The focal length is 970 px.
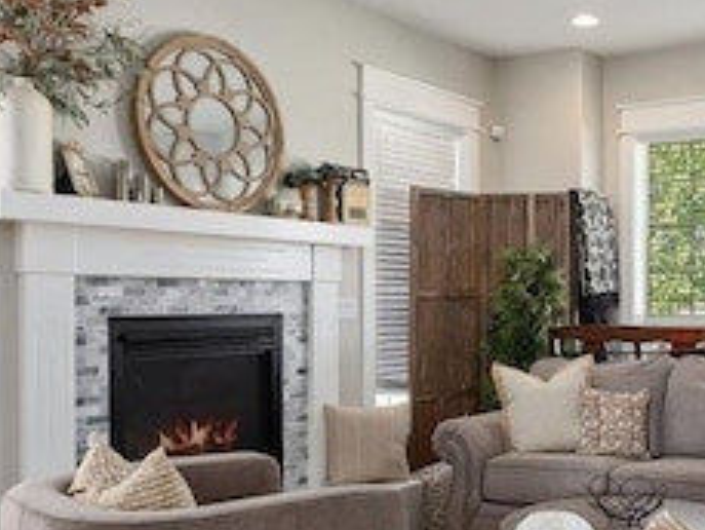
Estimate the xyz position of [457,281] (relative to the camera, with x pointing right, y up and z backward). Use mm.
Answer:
(649, -106, -5866)

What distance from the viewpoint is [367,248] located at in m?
5.30

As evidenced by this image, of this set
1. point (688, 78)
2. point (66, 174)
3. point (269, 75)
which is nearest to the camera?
point (66, 174)

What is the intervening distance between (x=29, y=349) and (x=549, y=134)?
3605 mm

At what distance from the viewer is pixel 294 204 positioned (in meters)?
4.97

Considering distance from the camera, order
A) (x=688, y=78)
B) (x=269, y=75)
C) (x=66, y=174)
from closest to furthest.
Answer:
(x=66, y=174) → (x=269, y=75) → (x=688, y=78)

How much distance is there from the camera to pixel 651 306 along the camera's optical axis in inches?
239

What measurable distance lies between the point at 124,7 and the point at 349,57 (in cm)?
135

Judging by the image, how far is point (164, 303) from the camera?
4387 millimetres

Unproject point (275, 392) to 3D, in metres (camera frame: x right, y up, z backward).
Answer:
(-0.34, -0.62, -4.83)

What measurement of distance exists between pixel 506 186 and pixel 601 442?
2441 millimetres

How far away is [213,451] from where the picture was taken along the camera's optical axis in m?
4.58

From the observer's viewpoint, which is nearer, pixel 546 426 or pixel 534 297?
pixel 546 426

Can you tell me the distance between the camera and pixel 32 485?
2.92m

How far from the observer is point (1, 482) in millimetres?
3840

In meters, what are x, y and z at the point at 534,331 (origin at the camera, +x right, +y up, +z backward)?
(1.08, -0.39, -5.64)

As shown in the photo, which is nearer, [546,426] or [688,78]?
[546,426]

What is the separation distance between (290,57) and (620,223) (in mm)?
2371

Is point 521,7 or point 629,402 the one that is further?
point 521,7

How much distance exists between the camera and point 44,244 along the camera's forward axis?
155 inches

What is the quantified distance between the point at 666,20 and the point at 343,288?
7.84 ft

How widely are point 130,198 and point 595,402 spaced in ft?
7.38

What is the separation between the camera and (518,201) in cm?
595
